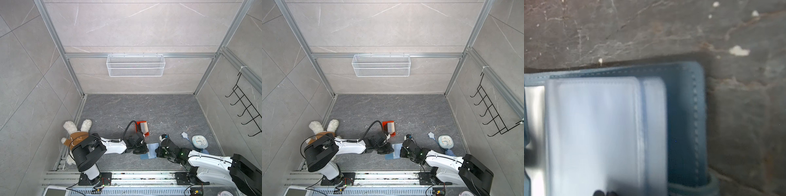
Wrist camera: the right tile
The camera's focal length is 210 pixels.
Prompt: Calculate the distance from point [693, 140] to point [581, 133]. (in millimeters) Tell me briefly.
Response: Looks like 53 millimeters.

Prompt: what is distance of point [621, 48] to the camera
(in millimeters) Tell me briefly.
Response: Looks like 100 millimeters.

Prompt: How far into the scene is point [700, 7], counting from the camera? (in millimeters) Tell me briefly.
Response: 91 millimeters or so.

